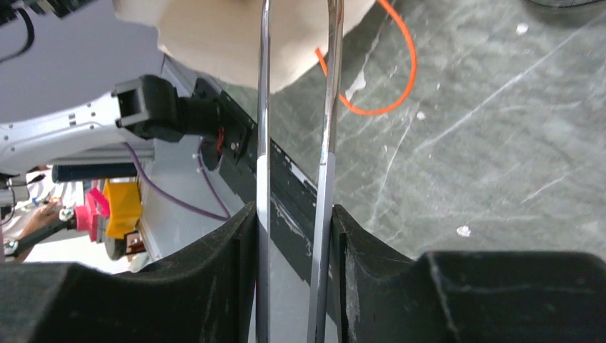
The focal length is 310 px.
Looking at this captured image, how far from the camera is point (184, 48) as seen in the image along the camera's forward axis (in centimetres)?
28.1

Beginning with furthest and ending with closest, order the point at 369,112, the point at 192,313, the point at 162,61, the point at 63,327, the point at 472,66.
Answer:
1. the point at 162,61
2. the point at 369,112
3. the point at 472,66
4. the point at 192,313
5. the point at 63,327

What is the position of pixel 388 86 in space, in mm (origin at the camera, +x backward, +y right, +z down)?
(-304, 78, -82)

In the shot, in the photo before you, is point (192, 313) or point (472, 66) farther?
point (472, 66)

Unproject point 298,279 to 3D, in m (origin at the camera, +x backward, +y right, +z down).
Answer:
(-0.409, -0.013, 0.144)

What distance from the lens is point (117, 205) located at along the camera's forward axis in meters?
0.864

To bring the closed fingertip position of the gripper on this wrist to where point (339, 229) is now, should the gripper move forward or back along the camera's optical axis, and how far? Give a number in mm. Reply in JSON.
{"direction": "back", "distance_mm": 44}

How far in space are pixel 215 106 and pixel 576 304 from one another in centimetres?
52.9

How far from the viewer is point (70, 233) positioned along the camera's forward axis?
4.397ft

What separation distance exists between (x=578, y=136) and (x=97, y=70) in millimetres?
795

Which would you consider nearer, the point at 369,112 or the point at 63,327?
the point at 63,327

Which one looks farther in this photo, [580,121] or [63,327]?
[580,121]

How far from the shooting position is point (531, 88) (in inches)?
8.67

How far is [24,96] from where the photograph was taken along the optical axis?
1.962 ft

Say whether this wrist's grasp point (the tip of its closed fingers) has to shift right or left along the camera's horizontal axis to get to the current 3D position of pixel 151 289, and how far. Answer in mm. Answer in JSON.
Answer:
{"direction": "left", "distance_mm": 18}

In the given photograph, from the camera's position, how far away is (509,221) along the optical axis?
23.4 centimetres

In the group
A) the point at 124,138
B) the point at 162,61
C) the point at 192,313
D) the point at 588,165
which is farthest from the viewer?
the point at 162,61

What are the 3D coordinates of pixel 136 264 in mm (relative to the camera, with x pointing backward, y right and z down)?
(-2118, -1187, 647)

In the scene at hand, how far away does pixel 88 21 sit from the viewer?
592 millimetres

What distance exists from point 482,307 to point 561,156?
0.239 metres

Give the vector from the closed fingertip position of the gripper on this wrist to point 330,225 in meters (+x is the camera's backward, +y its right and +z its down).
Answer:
(0.025, 0.015, 0.004)

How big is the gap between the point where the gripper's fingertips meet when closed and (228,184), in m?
0.398

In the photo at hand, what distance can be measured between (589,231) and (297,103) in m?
0.306

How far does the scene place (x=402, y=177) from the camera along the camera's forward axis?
29.7cm

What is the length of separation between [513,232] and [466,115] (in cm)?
9.8

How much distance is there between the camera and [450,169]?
0.867ft

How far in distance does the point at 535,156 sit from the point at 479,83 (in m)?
0.069
